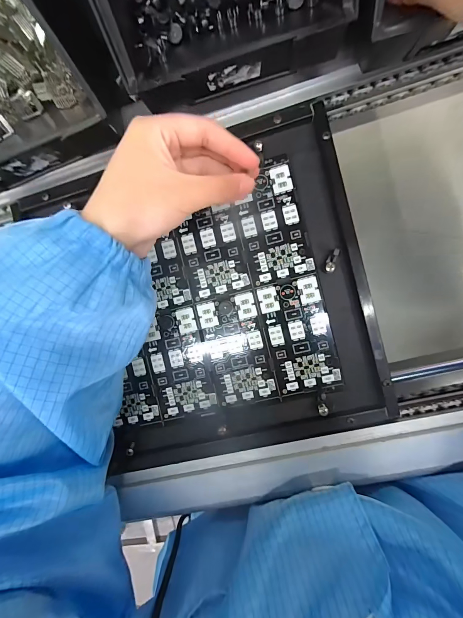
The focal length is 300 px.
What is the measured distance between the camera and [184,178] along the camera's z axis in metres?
0.185

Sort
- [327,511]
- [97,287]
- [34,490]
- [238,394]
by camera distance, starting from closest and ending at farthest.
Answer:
[97,287] < [34,490] < [327,511] < [238,394]

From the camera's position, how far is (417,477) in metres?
0.250

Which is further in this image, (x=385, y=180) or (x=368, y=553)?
(x=385, y=180)

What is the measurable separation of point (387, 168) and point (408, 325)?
18.6 centimetres

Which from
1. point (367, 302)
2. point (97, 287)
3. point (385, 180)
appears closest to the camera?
point (97, 287)

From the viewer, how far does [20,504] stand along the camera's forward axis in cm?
19.1

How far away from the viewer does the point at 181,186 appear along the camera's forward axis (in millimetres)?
184

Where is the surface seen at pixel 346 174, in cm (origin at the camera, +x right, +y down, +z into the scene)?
(13.6, -15.9, 35.6)

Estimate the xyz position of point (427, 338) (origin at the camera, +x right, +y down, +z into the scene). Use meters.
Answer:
(0.236, 0.036, 0.361)

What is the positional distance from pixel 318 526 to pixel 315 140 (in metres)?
0.299

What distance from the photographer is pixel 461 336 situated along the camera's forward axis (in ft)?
1.121

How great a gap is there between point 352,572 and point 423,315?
282mm

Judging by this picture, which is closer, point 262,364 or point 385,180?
point 262,364

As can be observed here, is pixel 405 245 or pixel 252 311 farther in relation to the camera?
pixel 405 245

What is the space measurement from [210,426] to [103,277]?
6.83 inches

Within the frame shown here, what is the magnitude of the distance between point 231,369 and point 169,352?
60mm

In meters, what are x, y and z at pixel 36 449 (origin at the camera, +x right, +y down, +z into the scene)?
(-0.136, 0.098, 0.209)

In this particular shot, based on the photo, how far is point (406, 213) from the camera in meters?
0.341

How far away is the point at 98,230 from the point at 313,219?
17.4cm

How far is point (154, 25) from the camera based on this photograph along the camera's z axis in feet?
0.726

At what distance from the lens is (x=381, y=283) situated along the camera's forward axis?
374 millimetres

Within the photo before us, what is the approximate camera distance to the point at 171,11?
9.02 inches
